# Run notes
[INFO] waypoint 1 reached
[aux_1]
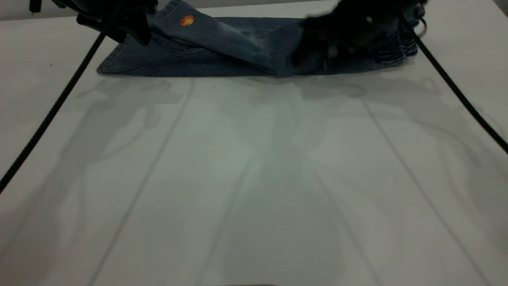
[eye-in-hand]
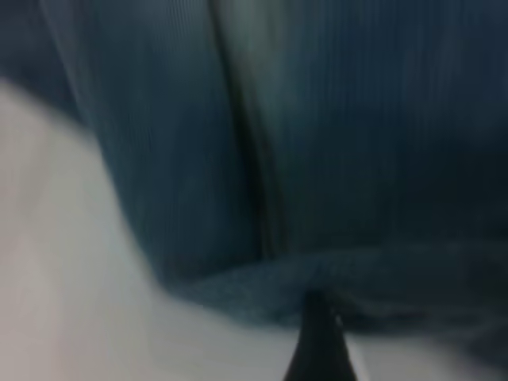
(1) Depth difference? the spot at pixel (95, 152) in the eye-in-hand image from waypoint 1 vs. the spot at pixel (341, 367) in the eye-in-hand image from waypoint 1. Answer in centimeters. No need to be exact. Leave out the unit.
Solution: 12
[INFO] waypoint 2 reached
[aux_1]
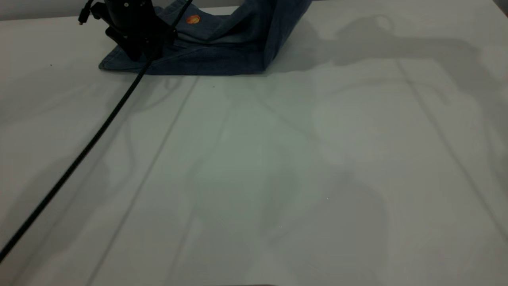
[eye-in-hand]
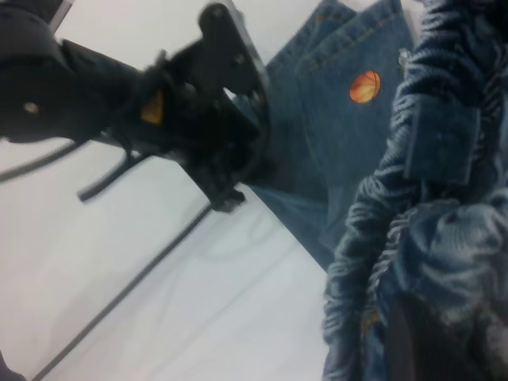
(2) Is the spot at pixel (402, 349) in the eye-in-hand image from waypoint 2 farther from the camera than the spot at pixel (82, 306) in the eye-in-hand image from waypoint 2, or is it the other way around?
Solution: spot at pixel (82, 306) in the eye-in-hand image from waypoint 2
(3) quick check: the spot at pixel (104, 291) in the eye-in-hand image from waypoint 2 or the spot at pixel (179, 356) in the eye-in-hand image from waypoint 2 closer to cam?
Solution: spot at pixel (179, 356) in the eye-in-hand image from waypoint 2
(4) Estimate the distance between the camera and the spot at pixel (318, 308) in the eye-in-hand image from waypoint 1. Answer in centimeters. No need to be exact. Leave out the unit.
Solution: 11
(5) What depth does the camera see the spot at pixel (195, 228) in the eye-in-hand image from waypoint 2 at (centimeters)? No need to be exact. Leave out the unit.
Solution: 48
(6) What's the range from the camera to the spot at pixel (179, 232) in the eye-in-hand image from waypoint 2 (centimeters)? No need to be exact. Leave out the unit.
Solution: 49
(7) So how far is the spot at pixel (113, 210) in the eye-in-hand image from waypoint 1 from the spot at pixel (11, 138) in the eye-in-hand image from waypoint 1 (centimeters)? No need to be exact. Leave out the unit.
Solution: 7
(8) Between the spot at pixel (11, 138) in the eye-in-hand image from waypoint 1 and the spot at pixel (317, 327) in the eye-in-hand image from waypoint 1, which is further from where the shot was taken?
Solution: spot at pixel (11, 138) in the eye-in-hand image from waypoint 1
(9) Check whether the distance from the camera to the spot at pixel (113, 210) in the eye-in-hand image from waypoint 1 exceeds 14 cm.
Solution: Yes
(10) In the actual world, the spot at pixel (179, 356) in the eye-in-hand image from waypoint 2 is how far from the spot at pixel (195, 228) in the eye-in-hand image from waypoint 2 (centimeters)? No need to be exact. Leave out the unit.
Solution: 12
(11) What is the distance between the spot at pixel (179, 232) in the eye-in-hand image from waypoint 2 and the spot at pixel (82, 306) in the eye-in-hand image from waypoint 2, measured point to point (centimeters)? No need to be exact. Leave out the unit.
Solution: 16
